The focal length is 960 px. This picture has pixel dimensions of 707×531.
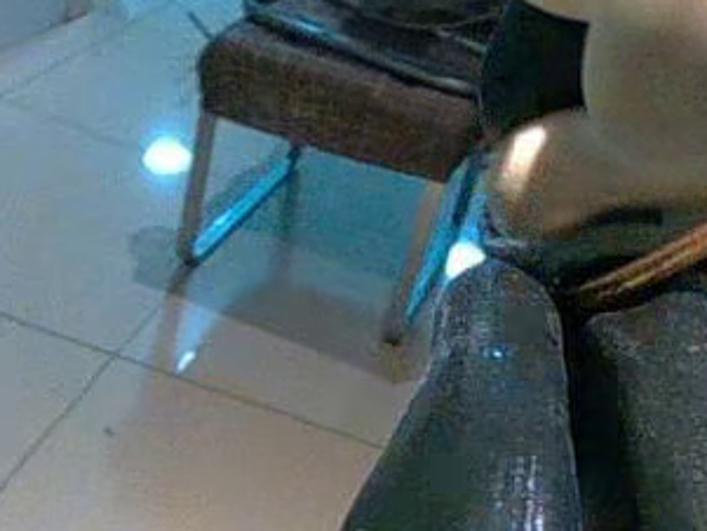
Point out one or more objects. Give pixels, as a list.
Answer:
- ring (694, 243)

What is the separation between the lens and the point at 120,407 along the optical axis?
113.9 cm

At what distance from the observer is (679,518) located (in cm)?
6.1

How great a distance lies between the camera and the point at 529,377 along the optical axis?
0.234 ft

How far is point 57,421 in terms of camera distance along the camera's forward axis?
3.627 feet

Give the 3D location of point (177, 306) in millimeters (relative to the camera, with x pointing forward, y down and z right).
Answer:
(1290, 53, -228)

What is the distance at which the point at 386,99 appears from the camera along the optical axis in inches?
42.73

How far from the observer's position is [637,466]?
6.7 centimetres

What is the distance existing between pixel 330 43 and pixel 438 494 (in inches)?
43.28

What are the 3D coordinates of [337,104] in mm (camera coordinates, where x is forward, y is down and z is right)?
(1100, -185, -18)

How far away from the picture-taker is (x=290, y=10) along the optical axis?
116.5 centimetres

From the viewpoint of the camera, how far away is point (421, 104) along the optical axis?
1084 millimetres
